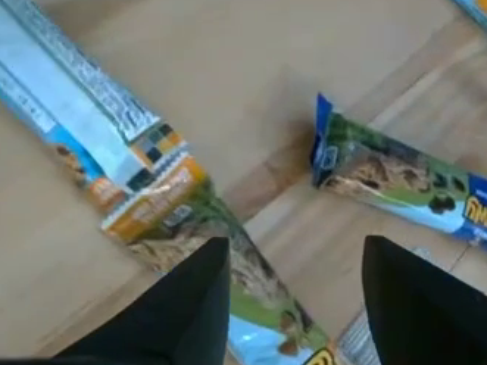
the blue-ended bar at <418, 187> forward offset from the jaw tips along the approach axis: 10 centimetres.
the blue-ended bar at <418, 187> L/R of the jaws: Right.
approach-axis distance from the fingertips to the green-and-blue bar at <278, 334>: 4 centimetres.
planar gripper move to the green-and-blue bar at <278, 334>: 0 centimetres left; 6 centimetres down.
